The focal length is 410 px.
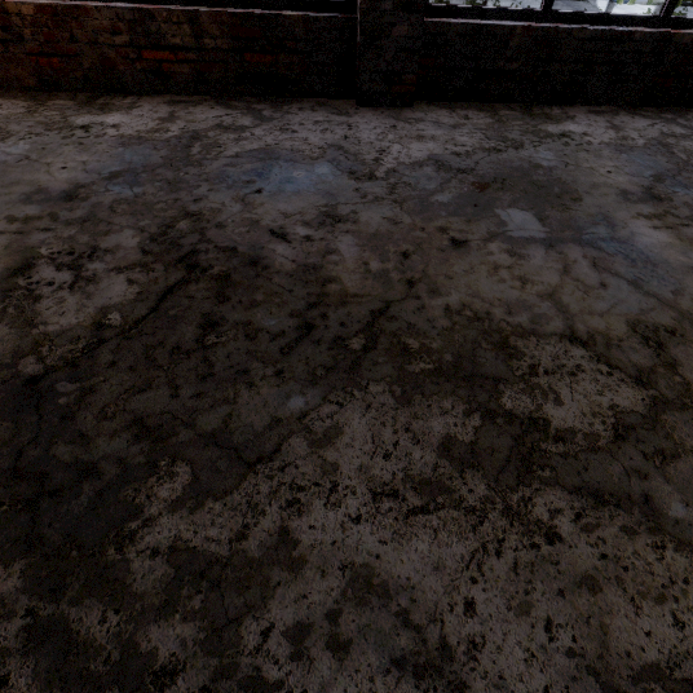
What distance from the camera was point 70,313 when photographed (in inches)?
89.7

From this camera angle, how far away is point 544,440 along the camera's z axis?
1.81 meters

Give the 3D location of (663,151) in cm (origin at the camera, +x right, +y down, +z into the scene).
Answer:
(308, -188, 391)

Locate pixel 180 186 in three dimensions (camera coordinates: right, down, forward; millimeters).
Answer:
(-1234, -1192, 3194)

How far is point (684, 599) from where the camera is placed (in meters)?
1.39

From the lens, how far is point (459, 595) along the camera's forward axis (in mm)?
1398

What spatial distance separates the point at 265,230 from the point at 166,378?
1288mm

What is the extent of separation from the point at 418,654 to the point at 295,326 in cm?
154

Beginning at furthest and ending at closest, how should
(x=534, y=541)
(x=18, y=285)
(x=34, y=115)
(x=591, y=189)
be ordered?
(x=34, y=115) → (x=591, y=189) → (x=18, y=285) → (x=534, y=541)

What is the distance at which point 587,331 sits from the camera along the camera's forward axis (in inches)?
89.2

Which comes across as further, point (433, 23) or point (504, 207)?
point (433, 23)

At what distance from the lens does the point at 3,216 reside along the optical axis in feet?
9.41

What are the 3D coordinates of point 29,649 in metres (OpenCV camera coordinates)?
(-0.98, 0.94, 1.30)

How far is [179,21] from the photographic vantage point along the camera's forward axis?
398 cm

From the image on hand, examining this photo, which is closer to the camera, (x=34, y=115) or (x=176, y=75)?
(x=34, y=115)

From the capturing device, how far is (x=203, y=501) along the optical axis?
1.61 meters

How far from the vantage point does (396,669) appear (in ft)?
4.14

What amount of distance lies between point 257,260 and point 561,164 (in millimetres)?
2895

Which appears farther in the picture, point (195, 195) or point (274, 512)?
point (195, 195)

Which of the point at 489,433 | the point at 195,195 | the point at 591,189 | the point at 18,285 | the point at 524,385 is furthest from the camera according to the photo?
the point at 591,189

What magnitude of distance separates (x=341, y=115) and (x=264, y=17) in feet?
3.51

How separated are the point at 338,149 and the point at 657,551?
11.7 ft

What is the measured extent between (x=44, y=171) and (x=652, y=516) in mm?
4381
